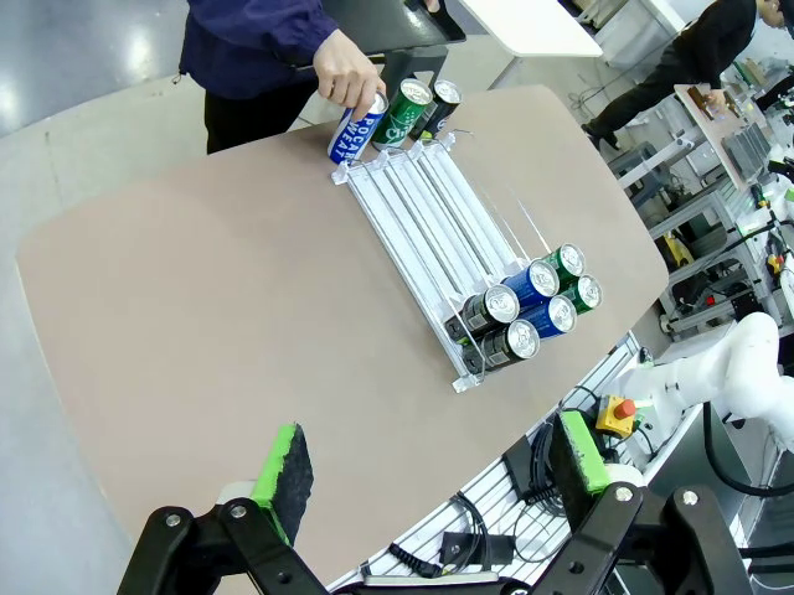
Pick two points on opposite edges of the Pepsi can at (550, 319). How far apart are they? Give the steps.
Actual size ≈ 4.5 cm
Edges: (542, 303), (557, 333)
Size in pixels = √((557 − 542)² + (333 − 303)²) = 34 px
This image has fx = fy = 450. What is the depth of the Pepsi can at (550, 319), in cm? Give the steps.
Depth = focal length × actual size ÷ size in pixels = 450 × 4.5 ÷ 34 = 59.6 cm
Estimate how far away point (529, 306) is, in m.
0.611
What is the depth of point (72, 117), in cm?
134.4
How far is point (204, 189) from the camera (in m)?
0.578
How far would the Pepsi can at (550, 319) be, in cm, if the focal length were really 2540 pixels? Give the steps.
Depth = focal length × actual size ÷ size in pixels = 2540 × 4.5 ÷ 34 = 336.2 cm
